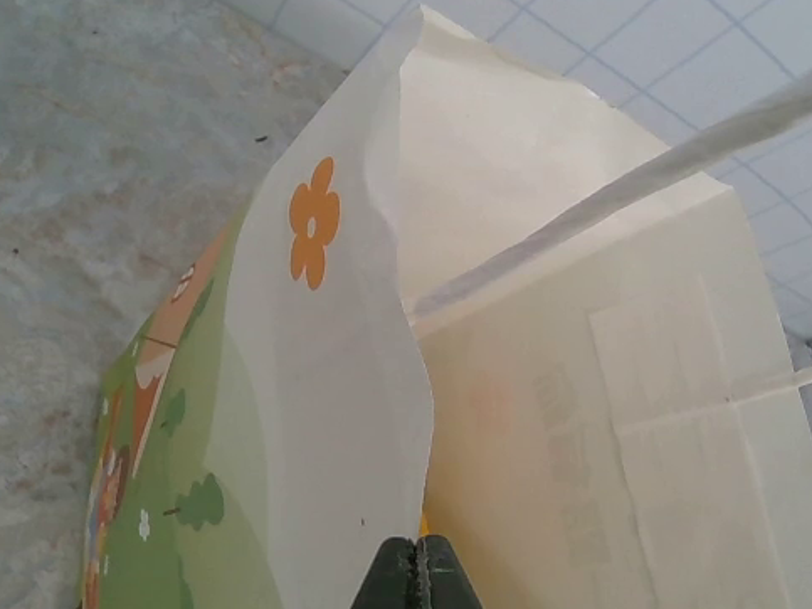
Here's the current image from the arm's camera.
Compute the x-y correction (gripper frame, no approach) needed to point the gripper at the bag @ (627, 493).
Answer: 6.7 centimetres right and 6.1 centimetres down
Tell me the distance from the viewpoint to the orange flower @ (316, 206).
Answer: 13.1 centimetres
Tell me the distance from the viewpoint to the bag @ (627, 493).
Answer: 20.3 centimetres
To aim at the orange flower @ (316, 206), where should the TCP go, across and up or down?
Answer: 1.9 centimetres left and 3.7 centimetres up
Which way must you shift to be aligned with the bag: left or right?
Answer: right
